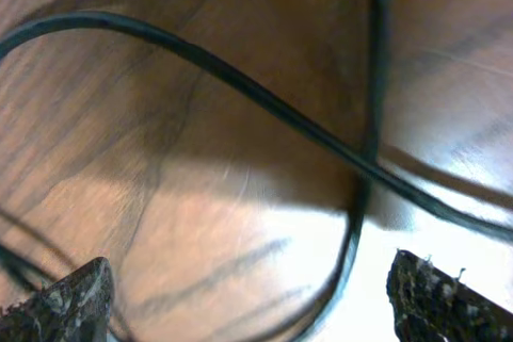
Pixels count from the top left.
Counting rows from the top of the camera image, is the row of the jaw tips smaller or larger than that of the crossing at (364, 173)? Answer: larger
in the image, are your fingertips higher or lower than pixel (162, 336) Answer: higher
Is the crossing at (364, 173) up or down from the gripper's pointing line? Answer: up
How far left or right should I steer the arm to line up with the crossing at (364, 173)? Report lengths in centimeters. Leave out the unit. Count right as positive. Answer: 3.7
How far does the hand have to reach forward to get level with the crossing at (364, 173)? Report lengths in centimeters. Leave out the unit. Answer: 2.5
